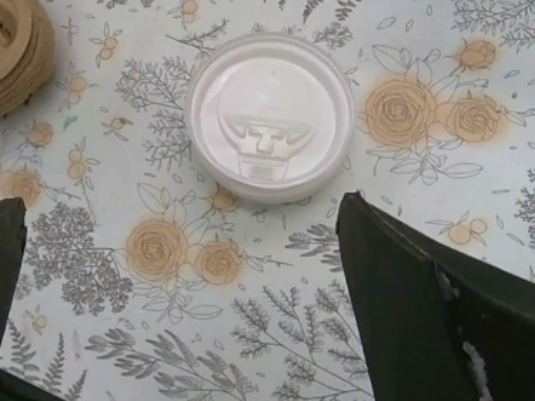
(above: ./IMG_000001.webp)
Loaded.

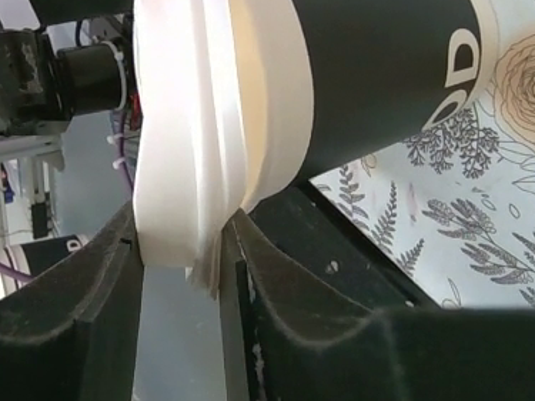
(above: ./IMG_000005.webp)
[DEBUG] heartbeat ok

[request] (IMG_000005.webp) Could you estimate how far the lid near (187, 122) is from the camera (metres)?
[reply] Around 0.123 meters
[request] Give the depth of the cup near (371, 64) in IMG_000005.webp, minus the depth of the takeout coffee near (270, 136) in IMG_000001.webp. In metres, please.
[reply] -0.150 meters
